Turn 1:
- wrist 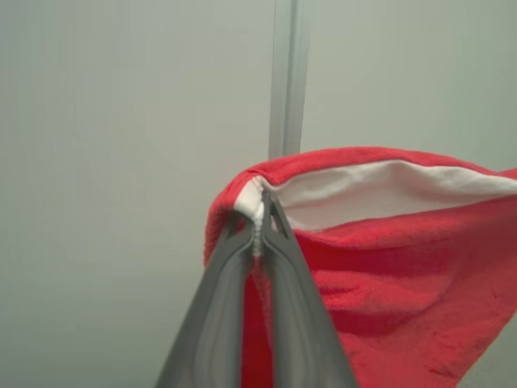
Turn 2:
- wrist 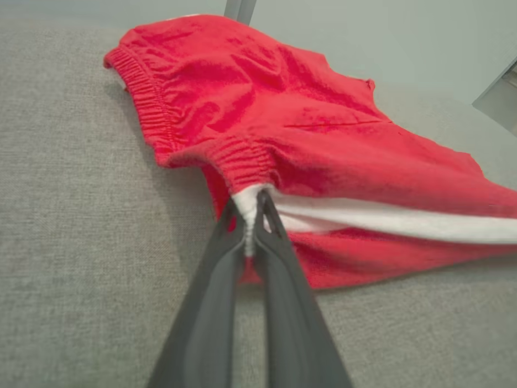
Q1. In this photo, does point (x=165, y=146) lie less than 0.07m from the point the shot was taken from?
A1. No

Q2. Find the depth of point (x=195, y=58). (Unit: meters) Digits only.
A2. 0.187

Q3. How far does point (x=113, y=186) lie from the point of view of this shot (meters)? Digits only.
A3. 0.136

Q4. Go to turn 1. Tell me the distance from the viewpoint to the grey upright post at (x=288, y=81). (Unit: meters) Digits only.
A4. 0.489

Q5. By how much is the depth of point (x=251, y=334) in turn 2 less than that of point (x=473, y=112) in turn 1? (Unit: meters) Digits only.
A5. 0.516

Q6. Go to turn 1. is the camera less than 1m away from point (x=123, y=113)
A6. Yes

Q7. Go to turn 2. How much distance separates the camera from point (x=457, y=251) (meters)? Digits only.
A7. 0.176

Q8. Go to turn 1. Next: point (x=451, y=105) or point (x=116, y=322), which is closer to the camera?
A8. point (x=116, y=322)

